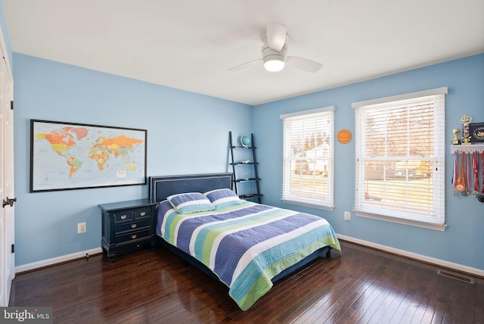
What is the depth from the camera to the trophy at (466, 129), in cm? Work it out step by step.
Opposite edges: (466, 114), (466, 144)
Real size across the line of sight ~ 34.6 cm
Size in pixels = 144 - 114 = 30 px
Focal length ~ 240 px
Distance = focal length * real size / size in pixels = 240 * 34.6 / 30 = 276.8 cm
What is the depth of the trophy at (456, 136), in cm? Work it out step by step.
Opposite edges: (456, 128), (456, 144)
Real size across the line of sight ~ 19.1 cm
Size in pixels = 144 - 128 = 16 px
Distance = focal length * real size / size in pixels = 240 * 19.1 / 16 = 286.5 cm
